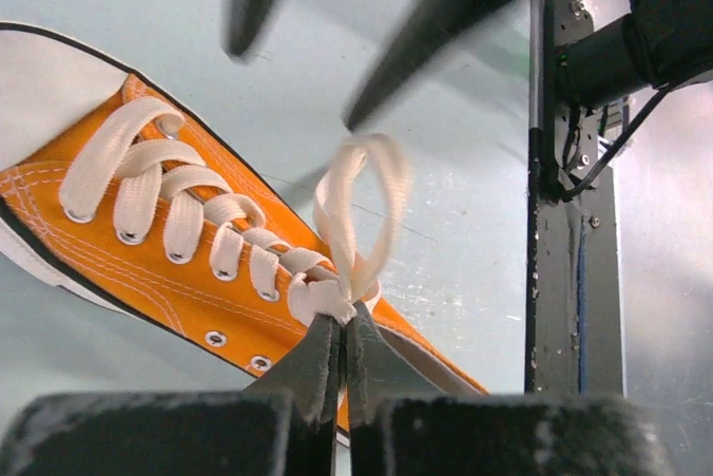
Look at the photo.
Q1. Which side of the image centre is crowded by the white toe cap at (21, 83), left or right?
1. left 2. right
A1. 1. left

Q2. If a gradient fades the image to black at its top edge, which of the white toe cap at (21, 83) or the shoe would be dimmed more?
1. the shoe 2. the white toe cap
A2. 2. the white toe cap

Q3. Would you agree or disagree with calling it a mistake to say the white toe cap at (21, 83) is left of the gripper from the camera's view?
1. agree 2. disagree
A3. 2. disagree

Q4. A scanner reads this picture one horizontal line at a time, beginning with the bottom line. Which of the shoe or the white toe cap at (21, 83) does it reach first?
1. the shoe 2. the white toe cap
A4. 1. the shoe

